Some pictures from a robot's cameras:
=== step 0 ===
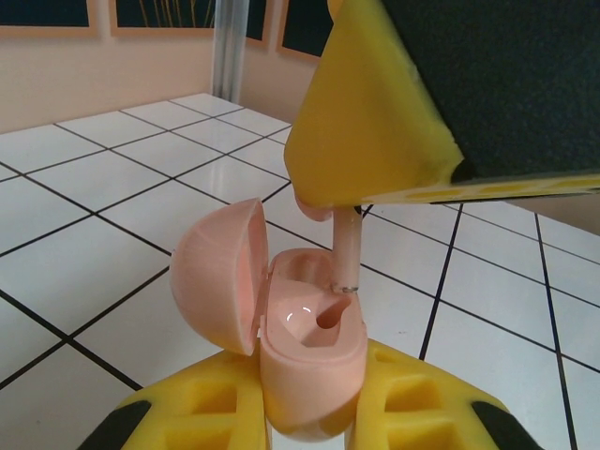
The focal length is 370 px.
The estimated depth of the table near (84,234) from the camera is 30.7 centimetres.
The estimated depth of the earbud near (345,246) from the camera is 8.0 centimetres.
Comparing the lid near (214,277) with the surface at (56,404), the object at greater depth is the surface at (56,404).
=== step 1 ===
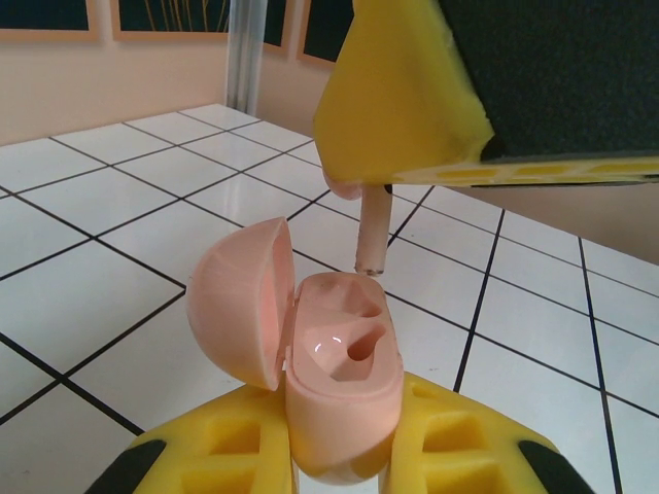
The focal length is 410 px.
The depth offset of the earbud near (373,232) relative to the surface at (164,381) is -15.1 centimetres.
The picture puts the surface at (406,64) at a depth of 5.9 centimetres.
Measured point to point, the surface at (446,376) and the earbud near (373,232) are 23.0 centimetres apart.
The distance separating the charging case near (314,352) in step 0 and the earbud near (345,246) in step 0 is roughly 2.5 centimetres.
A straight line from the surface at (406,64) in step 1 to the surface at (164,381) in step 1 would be 22.9 centimetres long.
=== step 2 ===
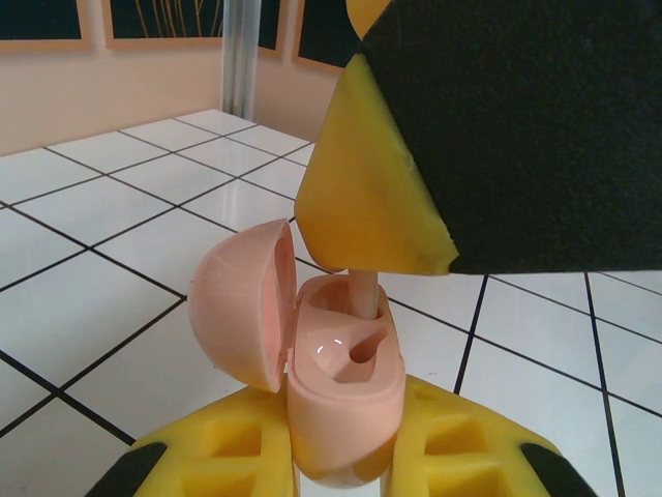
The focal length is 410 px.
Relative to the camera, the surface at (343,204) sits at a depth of 7.2 centimetres.
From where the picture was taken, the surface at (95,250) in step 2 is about 32.9 centimetres away.
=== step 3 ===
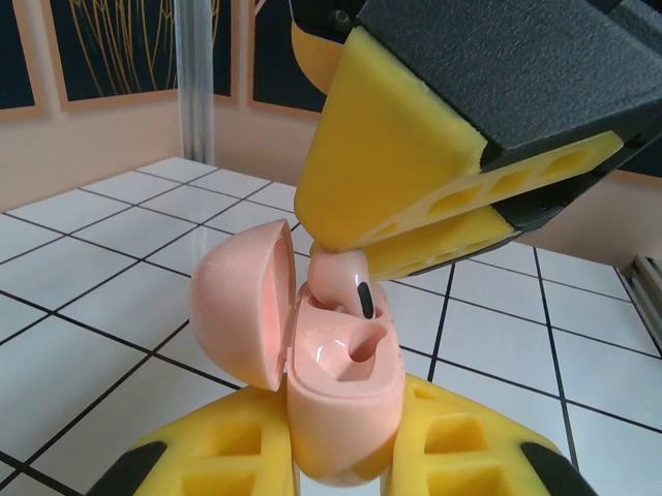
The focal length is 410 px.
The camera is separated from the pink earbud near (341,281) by 8.5 centimetres.
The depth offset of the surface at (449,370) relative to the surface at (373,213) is 25.0 centimetres.
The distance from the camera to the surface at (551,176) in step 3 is 8.5 centimetres.
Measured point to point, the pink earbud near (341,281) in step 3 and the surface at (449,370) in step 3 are 27.7 centimetres apart.
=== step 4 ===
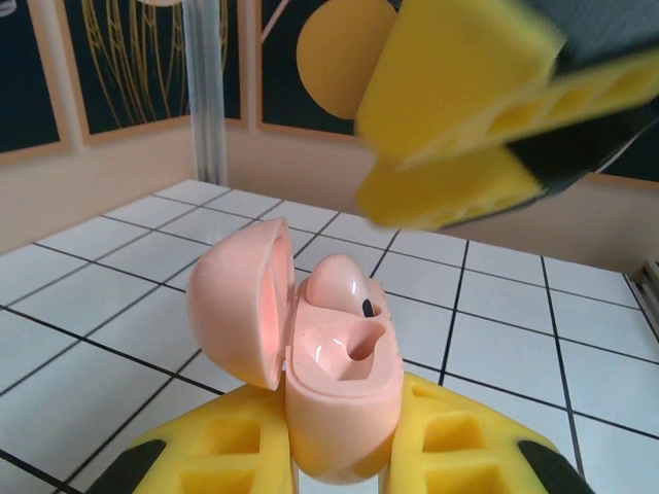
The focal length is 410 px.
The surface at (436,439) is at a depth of 6.9 centimetres.
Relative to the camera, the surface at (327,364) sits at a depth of 7.4 centimetres.
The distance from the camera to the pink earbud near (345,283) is 8.4 centimetres.
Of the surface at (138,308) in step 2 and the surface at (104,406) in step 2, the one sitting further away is the surface at (138,308) in step 2.
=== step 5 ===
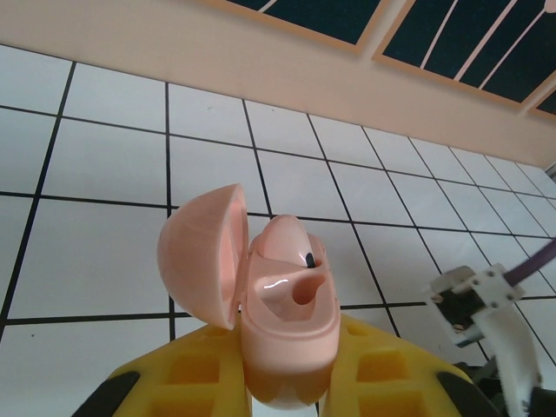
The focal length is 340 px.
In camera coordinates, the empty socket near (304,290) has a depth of 8.0 centimetres.
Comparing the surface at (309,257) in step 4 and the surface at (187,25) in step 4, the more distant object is the surface at (187,25) in step 4.
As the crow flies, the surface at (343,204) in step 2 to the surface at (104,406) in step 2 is 21.6 centimetres.
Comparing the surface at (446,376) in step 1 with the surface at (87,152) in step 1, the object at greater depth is the surface at (87,152) in step 1.
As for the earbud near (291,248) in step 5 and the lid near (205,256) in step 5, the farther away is the earbud.
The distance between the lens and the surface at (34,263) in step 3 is 38.9 centimetres.
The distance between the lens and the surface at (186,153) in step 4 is 72.8 centimetres.
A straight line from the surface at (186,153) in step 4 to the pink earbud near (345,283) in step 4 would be 71.6 centimetres long.
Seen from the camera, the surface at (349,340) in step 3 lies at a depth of 7.8 centimetres.
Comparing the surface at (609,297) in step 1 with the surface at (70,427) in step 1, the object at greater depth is the surface at (609,297) in step 1.
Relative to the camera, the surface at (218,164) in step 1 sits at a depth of 49.6 centimetres.
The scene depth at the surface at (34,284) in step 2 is 28.6 centimetres.
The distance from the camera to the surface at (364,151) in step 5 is 50.0 centimetres.
